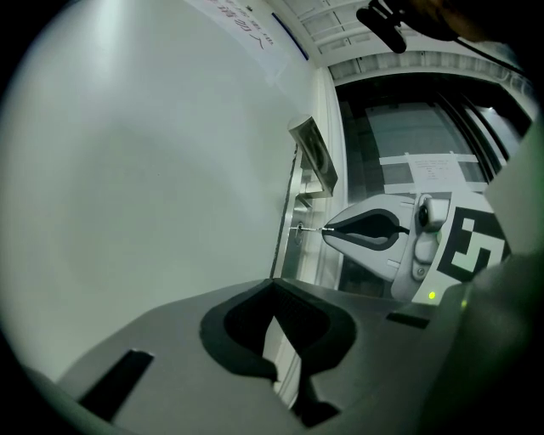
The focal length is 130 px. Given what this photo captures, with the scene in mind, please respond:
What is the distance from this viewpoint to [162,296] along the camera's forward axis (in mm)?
69

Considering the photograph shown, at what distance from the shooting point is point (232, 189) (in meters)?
0.12

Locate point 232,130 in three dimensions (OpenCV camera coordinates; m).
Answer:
(-0.041, -0.091, 0.116)

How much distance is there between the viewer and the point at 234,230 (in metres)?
0.12

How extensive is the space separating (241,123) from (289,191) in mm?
116

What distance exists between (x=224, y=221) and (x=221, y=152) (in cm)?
6.6

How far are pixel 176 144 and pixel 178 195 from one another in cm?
4.0

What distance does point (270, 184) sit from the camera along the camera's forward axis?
0.17 m

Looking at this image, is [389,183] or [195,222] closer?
[195,222]

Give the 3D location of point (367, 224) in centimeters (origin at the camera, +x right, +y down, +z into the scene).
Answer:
(11.9, 0.9, 13.7)

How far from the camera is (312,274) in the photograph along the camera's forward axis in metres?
0.21

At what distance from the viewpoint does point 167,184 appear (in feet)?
0.25

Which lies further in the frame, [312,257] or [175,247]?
[312,257]

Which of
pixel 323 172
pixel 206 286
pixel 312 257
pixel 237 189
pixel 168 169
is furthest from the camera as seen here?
pixel 312 257

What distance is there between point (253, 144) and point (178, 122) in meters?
0.08

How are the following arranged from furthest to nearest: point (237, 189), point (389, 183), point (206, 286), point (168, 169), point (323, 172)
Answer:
point (389, 183)
point (323, 172)
point (237, 189)
point (206, 286)
point (168, 169)

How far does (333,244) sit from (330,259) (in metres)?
0.12

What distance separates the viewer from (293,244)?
0.617 feet

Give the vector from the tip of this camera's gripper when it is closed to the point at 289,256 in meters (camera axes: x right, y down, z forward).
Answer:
(0.017, 0.004, 0.071)

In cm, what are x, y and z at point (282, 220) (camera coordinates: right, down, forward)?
(1.6, 0.5, 18.5)

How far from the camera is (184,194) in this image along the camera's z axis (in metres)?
0.09

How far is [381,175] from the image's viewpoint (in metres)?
0.52

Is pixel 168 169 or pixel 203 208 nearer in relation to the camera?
pixel 168 169

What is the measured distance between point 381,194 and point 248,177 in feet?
0.52

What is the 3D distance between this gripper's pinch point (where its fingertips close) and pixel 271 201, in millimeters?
94

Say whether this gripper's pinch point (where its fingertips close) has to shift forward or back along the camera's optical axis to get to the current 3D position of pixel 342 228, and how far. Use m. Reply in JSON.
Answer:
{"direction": "forward", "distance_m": 0.042}

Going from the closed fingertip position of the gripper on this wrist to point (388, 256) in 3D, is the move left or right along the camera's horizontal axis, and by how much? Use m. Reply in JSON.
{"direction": "right", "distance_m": 0.109}
